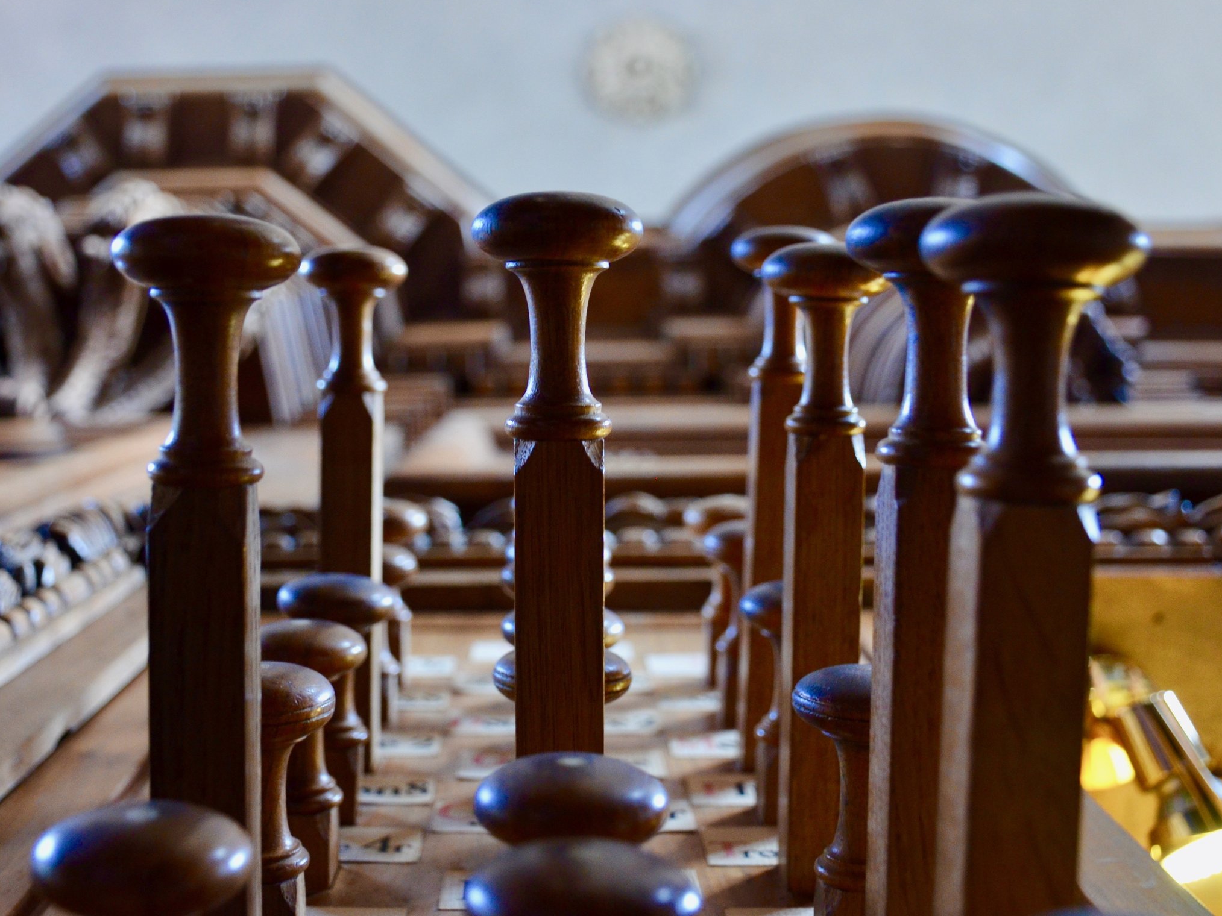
Can you estimate how long the wooden stop knob at column 1031, row 327 is? No need to be exact. Answer: 77 mm
real length of the turned wooden shaft at column 820, row 537? No need to be exact. Answer: 217 mm
To grasp the wooden stop knob at column 1031, row 327, what opening width is needed? No need to be exact. Answer: 50 mm
I need to know which is nearer the camera, the turned wooden shaft at column 820, row 537 or the wooden stop knob at column 1031, row 327. Answer: the wooden stop knob
How far is it from the brass lamp at column 1178, row 779 over to the turned wooden shaft at column 820, row 537? No need to be exact. Answer: 283 mm
